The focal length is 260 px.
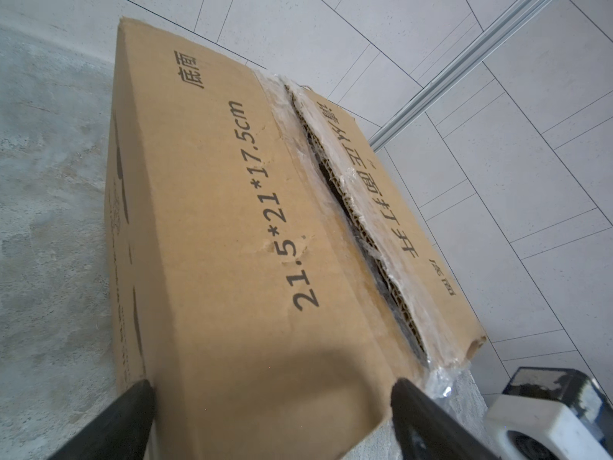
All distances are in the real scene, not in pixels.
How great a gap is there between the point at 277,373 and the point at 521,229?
0.702 meters

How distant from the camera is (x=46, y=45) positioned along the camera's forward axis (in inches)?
11.53

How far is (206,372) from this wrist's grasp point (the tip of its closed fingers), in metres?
0.031

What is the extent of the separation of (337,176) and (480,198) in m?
0.626

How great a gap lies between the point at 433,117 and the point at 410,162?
111mm

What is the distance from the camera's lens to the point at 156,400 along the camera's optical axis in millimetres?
76

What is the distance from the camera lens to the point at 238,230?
10.1 centimetres

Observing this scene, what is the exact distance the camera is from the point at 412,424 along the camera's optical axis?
0.080m

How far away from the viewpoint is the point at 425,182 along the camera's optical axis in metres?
0.735

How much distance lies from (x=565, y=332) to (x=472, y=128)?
43.7 centimetres

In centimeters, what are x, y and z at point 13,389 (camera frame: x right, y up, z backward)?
(-20.7, -10.5, -14.9)

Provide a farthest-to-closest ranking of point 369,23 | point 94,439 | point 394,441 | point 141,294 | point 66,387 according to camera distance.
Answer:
1. point 369,23
2. point 394,441
3. point 66,387
4. point 141,294
5. point 94,439

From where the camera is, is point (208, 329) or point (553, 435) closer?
point (208, 329)

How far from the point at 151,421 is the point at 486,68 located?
825mm

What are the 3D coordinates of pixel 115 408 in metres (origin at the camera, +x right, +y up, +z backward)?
(-0.057, -0.050, -0.067)

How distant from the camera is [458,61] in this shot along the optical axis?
0.663 meters

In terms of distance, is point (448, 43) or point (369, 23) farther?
point (448, 43)

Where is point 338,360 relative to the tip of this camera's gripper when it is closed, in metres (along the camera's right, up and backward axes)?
(0.025, 0.010, -0.006)

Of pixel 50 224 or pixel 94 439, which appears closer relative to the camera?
pixel 94 439

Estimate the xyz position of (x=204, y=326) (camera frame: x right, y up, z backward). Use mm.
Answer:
(-32, -28, -75)

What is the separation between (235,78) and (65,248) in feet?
0.686

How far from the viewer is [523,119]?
61.3cm

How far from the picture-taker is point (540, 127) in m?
0.596

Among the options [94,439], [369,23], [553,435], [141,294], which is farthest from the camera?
[369,23]

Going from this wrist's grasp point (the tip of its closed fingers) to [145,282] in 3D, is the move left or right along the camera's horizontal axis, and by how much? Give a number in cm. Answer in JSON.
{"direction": "left", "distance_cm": 4.8}

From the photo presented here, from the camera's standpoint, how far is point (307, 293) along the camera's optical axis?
0.104 meters

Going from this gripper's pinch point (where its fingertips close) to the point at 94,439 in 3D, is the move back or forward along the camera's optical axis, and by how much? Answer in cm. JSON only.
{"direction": "back", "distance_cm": 3.3}
